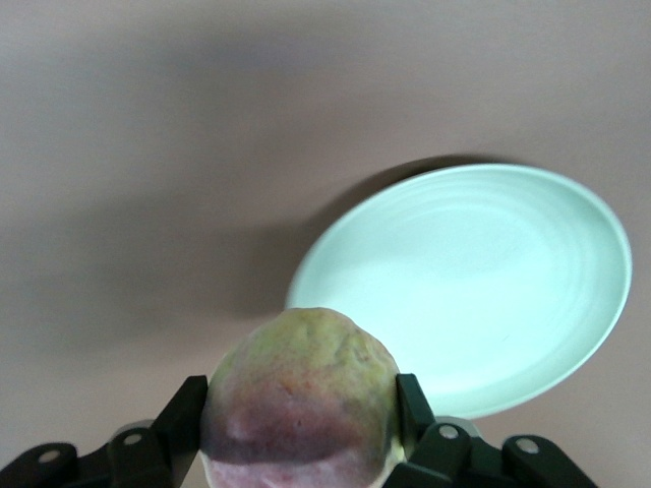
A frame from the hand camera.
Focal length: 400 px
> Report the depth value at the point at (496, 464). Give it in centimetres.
10.2cm.
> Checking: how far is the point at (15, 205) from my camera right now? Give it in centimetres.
24.7cm.
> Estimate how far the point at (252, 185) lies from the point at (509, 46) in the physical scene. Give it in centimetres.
15.9cm.
